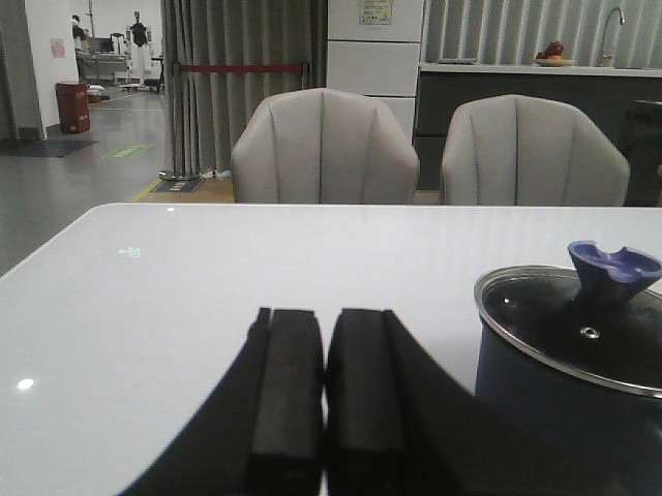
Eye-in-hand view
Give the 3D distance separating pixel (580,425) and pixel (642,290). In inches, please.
3.8 inches
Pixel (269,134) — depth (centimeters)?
126.3 centimeters
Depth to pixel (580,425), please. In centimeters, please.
31.0 centimeters
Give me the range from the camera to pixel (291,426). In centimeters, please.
8.3 centimeters
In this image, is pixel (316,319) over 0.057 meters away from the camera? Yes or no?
yes
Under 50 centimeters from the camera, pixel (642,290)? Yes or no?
yes
